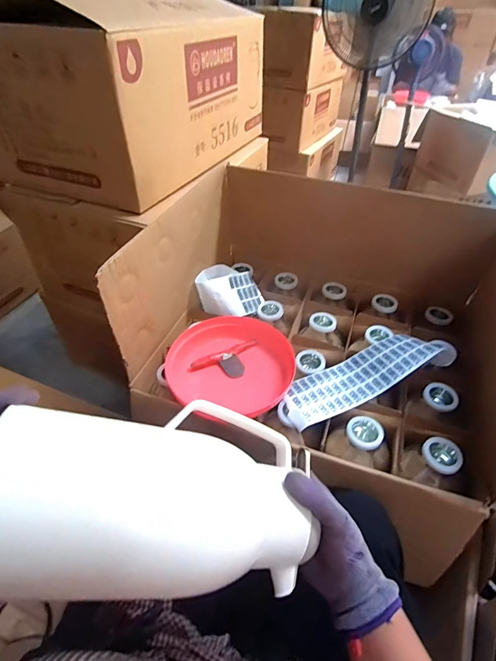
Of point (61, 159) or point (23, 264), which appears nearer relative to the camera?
point (61, 159)

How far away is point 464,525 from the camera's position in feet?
1.840

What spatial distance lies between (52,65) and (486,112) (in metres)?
2.206

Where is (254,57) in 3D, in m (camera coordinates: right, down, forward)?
(0.019, -0.799, 1.059)

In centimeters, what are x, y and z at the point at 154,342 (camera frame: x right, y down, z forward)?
(-18.2, 2.3, 70.3)

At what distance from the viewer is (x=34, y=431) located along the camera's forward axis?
0.286 metres

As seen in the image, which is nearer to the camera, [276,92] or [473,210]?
[473,210]

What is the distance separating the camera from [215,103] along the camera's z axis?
946 mm

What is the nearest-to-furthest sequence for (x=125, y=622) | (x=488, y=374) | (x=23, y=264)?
(x=125, y=622)
(x=488, y=374)
(x=23, y=264)

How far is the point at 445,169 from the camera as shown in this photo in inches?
80.90

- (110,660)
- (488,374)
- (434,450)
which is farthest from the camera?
(488,374)

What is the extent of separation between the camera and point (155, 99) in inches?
29.49

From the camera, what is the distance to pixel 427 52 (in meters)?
1.860

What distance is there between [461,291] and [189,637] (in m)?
0.804

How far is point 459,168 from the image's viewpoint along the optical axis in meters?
1.961

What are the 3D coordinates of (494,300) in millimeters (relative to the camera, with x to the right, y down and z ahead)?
(505, -61, 743)

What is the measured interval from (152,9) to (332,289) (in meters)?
0.700

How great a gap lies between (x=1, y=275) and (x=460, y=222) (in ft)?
4.850

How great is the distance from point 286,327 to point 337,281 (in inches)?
7.15

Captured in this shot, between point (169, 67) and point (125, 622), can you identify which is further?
point (169, 67)

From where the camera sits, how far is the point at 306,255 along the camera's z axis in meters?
0.901

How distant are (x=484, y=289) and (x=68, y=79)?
915 millimetres

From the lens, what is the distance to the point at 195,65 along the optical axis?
0.830m
